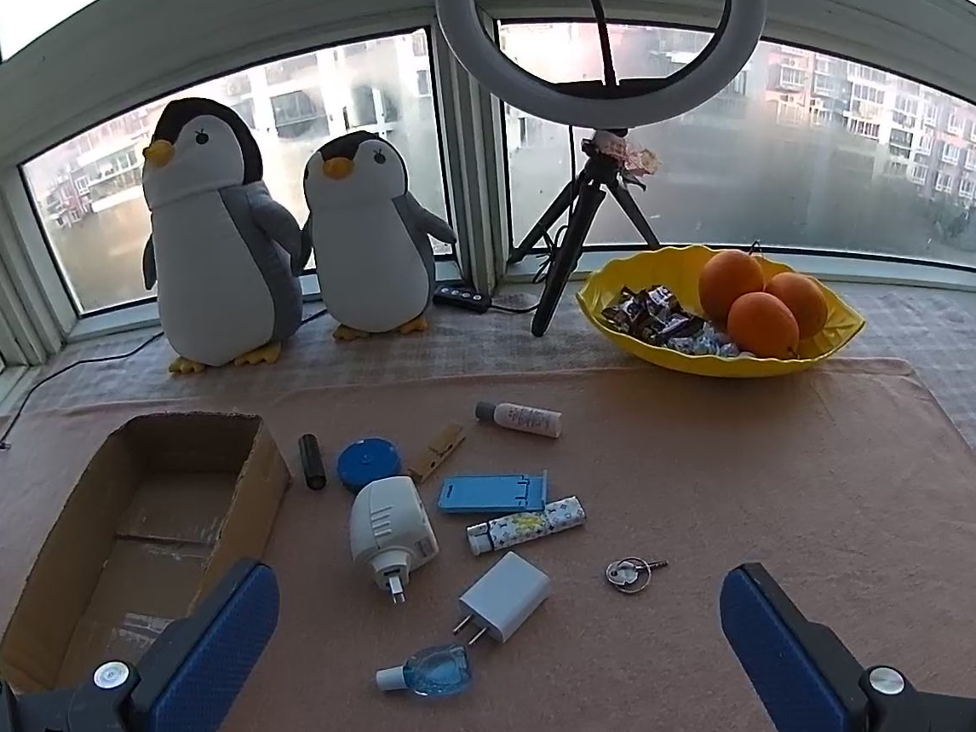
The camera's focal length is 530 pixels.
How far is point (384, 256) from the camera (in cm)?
50.0
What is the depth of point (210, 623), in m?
0.08
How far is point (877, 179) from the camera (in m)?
0.54
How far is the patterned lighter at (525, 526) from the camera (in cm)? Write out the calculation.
Actual size ≈ 8.2 cm
Opposite edges: (469, 543), (584, 509)
Apparent size = sqrt((584 - 469)^2 + (543 - 509)^2) = 120 px
Depth = focal length * actual size / apparent size = 530 * 8.2 / 120 = 36.2 cm
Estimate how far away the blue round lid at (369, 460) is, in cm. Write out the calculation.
Actual size ≈ 5.3 cm
Opposite edges: (336, 476), (396, 448)
Apparent size = sqrt((396 - 336)^2 + (476 - 448)^2) = 66 px
Depth = focal length * actual size / apparent size = 530 * 5.3 / 66 = 42.6 cm
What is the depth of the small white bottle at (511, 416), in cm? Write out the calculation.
Actual size ≈ 7.5 cm
Opposite edges: (474, 409), (561, 427)
Apparent size = sqrt((561 - 474)^2 + (427 - 409)^2) = 89 px
Depth = focal length * actual size / apparent size = 530 * 7.5 / 89 = 44.7 cm
